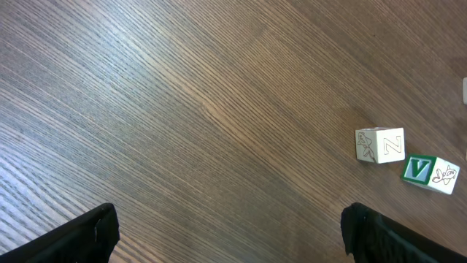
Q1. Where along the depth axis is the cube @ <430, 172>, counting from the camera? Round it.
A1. 9 in

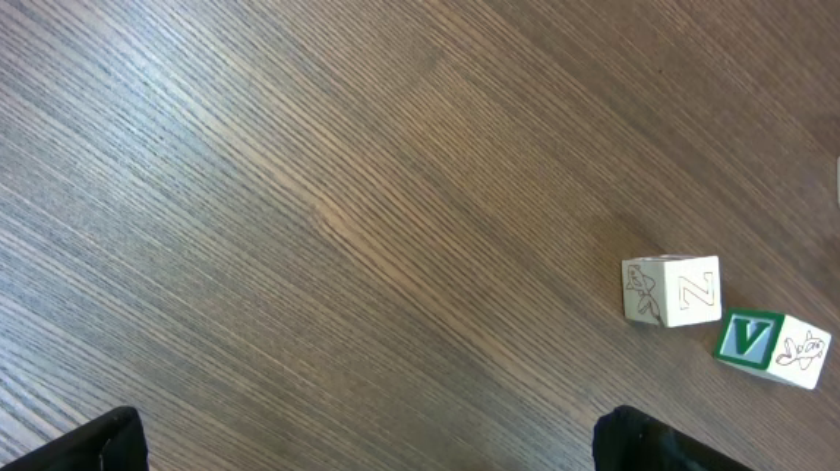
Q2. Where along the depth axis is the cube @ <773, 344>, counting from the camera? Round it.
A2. 9 in

